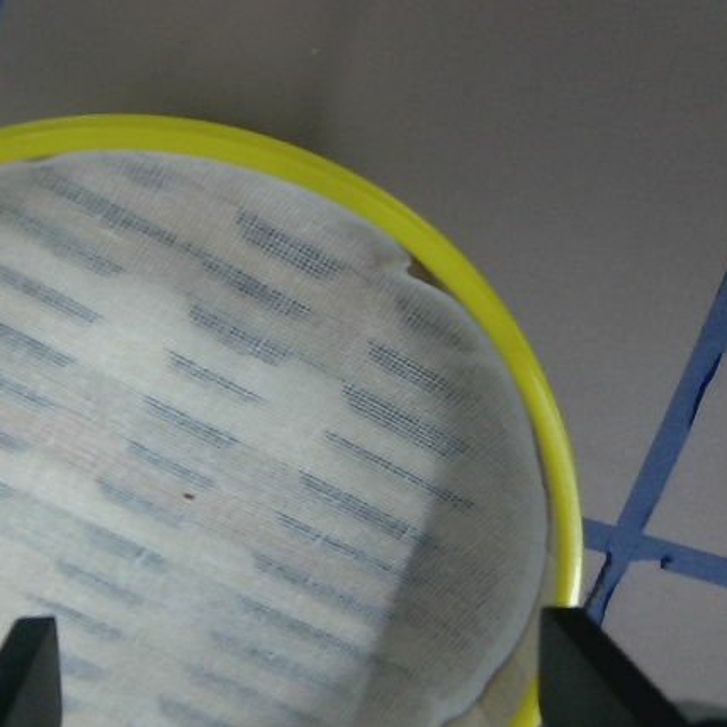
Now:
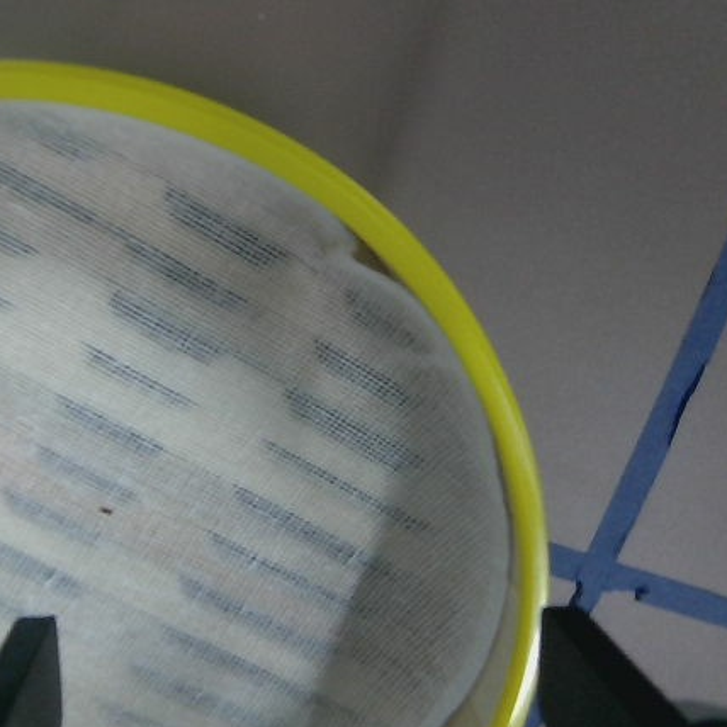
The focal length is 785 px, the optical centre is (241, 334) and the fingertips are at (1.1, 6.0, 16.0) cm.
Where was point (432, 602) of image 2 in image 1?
[478, 571]
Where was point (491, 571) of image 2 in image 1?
[531, 542]
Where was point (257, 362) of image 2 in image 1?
[319, 363]
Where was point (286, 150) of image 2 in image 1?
[349, 183]
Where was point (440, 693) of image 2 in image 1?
[487, 651]
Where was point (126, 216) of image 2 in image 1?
[203, 238]
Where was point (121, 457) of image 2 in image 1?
[201, 449]
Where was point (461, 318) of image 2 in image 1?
[501, 321]
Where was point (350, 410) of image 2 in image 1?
[402, 403]
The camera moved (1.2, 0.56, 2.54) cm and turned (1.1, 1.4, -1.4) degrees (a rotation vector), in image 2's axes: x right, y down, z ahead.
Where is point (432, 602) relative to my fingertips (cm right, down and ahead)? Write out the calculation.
Match in image 1: (478, 571)
Lens distortion: small
Without the rotation = (478, 571) rotated by (-1.1, -1.4, 1.4) degrees = (453, 591)
Shift in x = 453 − 432 = 21 px
Pixels from centre = 453 − 241 = 212 px
Depth = (focal length × move right − pixels from centre × move ahead) ÷ shift = (785 × 1.2 − 212 × 2.54) ÷ 21 = (942 − 538.48) ÷ 21 = 403.52 ÷ 21 = 19.2 cm
Right of the camera = (x − centre x) × depth ÷ focal length = (432 − 241) × 19.2 ÷ 785 = 4.7 cm
Down from the camera = (y − centre y) × depth ÷ focal length = (602 − 334) × 19.2 ÷ 785 = 6.6 cm
Offset = (right, down, depth) − fingertips = (4.7, 6.6, 19.2) − (1.1, 6.0, 16.0) = (3.6, 0.6, 3.2) cm
Between the fingers? no
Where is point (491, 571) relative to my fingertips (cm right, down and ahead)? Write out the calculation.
Match in image 1: (531, 542)
Lens distortion: small, but the shift is too small to rely on once the turn is undone
Depth ≈ 19.5 cm
Right of the camera = (x − centre x) × depth ÷ focal length = (491 − 241) × 19.5 ÷ 785 = 6.2 cm
Down from the camera = (y − centre y) × depth ÷ focal length = (571 − 334) × 19.5 ÷ 785 = 5.9 cm
Offset = (right, down, depth) − fingertips = (6.2, 5.9, 19.5) − (1.1, 6.0, 16.0) = (5.1, -0.1, 3.5) cm
Between the fingers? no
